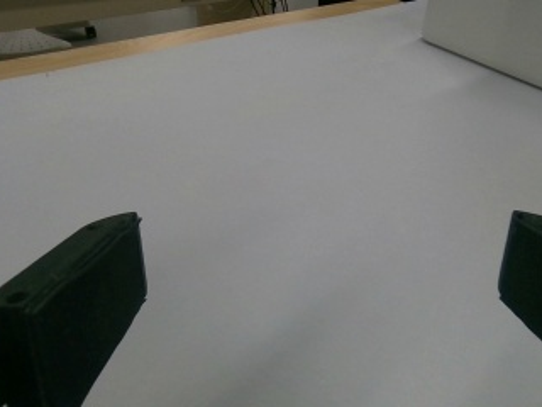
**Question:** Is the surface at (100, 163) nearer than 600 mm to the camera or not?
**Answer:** yes

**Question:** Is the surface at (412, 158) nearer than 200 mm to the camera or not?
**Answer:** no

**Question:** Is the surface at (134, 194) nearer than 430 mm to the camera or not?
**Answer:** yes

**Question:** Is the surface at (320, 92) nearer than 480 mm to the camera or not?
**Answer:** yes

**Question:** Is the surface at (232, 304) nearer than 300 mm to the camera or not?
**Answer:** yes

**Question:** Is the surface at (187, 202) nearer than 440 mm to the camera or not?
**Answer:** yes

